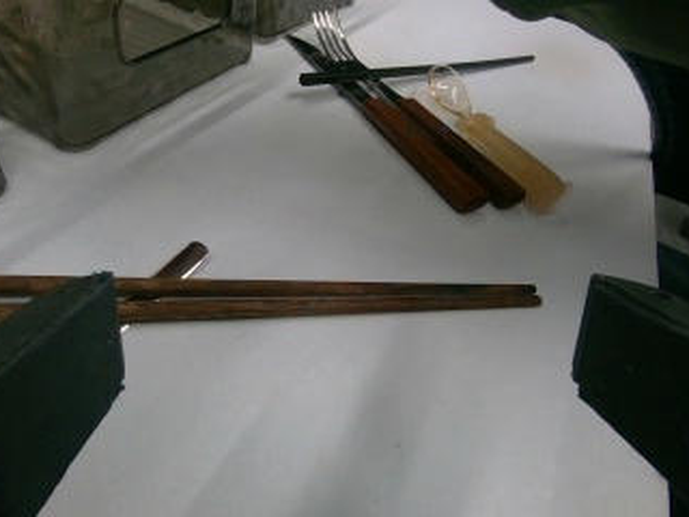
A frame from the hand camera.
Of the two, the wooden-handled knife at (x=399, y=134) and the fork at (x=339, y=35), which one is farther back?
fork
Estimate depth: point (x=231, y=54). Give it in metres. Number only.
0.280
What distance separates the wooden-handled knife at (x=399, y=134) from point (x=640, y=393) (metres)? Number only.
0.208
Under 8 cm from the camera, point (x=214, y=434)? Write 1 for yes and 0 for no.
0
